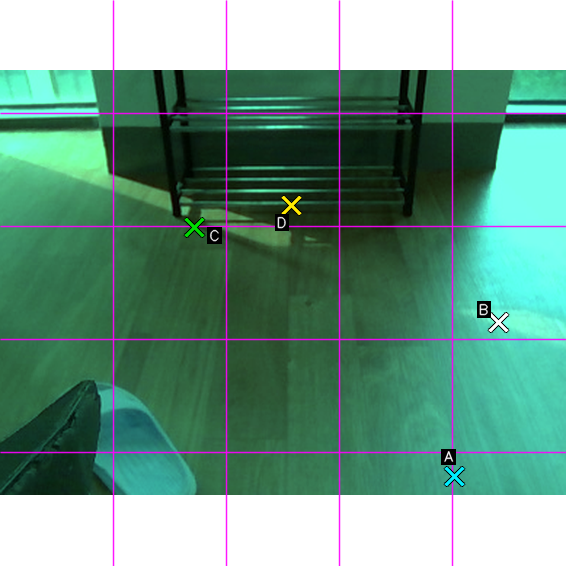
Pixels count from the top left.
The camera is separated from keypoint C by 1.21 m.
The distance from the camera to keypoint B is 0.91 m.
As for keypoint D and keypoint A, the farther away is keypoint D.
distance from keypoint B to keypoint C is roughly 0.63 m
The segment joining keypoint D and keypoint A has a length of 0.75 m.
